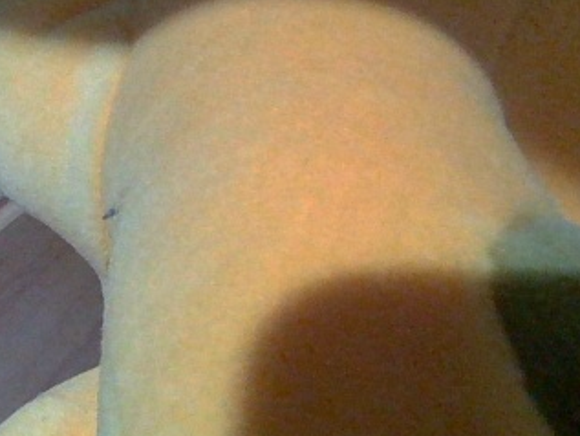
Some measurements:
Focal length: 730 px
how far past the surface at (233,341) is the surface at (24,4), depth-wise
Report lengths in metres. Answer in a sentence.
The range offset of the surface at (24,4) beyond the surface at (233,341) is 0.06 metres.
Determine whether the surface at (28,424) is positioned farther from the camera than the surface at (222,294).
yes
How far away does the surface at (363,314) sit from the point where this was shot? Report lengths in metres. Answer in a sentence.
In this image, the depth of the surface at (363,314) is roughly 0.06 metres.
